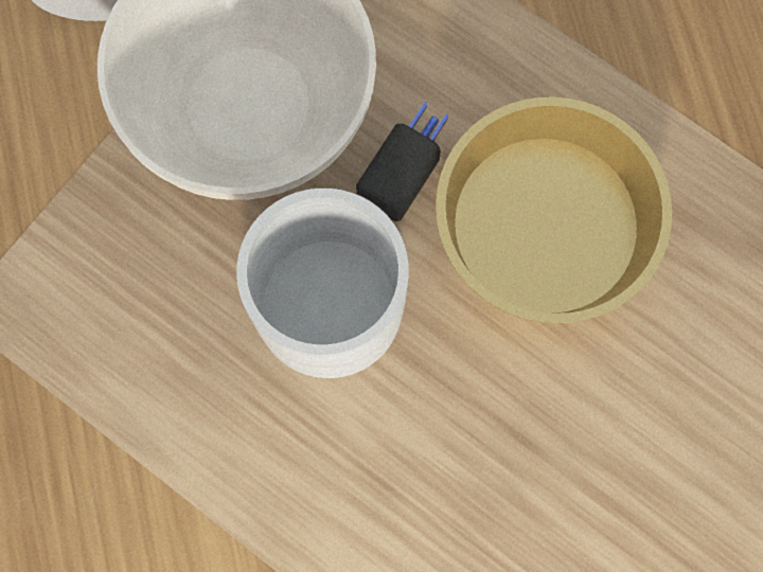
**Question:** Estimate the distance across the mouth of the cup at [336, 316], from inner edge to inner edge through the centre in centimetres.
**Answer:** 6.9cm

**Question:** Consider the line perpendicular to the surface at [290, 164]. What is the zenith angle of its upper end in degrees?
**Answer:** 45°

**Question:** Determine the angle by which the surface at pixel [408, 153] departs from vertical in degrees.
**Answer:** 90°

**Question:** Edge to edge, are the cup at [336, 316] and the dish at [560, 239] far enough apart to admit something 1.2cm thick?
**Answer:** Yes

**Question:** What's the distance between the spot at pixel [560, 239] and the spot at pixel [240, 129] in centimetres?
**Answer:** 17.8cm

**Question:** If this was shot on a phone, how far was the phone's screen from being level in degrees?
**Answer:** 13°

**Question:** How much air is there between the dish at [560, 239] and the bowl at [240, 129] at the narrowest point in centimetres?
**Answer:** 4.6cm

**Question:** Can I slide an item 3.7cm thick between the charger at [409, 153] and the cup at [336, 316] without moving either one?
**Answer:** No

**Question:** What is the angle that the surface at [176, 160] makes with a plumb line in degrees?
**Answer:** 39°

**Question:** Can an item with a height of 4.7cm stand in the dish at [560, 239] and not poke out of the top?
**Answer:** No

